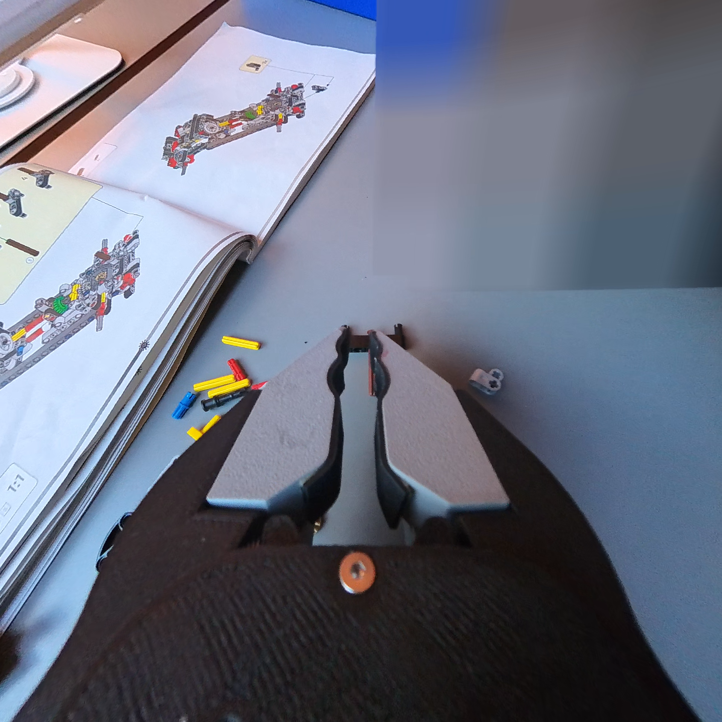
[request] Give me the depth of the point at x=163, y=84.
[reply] Around 12.1 inches.
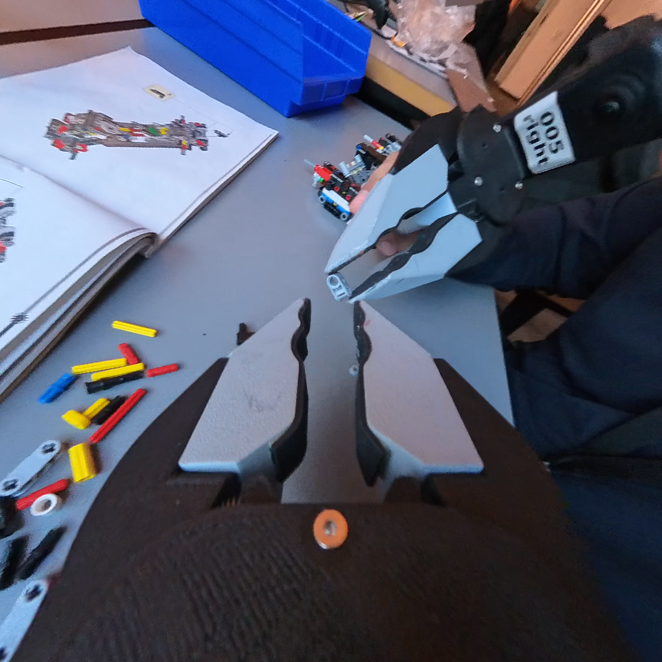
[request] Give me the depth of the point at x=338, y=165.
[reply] Around 15.5 inches.
